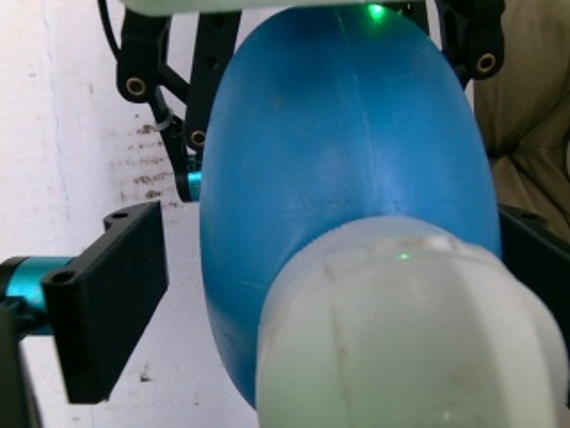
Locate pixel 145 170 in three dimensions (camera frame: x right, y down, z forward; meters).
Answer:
(-0.099, -0.031, 0.273)

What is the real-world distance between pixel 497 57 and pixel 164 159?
0.218 meters

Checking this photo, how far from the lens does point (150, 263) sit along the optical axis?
94 mm

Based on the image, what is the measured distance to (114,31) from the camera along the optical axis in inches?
10.42

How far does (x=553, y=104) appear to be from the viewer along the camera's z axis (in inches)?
16.22

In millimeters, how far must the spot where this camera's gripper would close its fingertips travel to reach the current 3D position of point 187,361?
215

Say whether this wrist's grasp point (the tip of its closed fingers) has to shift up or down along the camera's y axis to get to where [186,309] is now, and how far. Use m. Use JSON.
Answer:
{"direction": "down", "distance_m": 0.062}

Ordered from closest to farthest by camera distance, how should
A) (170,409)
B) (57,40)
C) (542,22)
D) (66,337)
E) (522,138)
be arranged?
(66,337) < (57,40) < (170,409) < (542,22) < (522,138)

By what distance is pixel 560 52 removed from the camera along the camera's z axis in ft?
1.289

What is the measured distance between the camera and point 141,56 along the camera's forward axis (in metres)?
0.107

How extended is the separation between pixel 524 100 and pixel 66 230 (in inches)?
18.05

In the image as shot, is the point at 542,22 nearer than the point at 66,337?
No

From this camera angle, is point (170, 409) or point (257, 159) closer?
point (257, 159)

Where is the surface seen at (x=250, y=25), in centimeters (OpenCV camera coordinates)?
(-2.4, -13.2, 27.0)

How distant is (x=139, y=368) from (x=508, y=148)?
456mm

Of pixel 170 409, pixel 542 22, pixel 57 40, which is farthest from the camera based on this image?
pixel 542 22

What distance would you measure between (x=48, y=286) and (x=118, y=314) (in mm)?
16

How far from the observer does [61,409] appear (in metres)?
0.280

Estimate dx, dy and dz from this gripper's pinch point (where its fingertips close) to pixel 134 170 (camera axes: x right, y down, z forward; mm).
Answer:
(-116, -38, 159)

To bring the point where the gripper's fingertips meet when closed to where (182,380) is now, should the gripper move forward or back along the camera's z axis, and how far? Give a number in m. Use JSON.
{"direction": "forward", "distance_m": 0.173}

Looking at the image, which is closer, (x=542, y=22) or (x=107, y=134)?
(x=107, y=134)

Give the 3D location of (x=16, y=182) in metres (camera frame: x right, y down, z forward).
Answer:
(-0.187, -0.022, 0.267)

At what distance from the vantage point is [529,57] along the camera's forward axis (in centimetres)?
39.9

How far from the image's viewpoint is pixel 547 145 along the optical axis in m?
0.412

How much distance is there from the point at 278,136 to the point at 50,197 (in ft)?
0.829

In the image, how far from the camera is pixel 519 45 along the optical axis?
39.8cm

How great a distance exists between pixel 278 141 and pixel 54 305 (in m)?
0.050
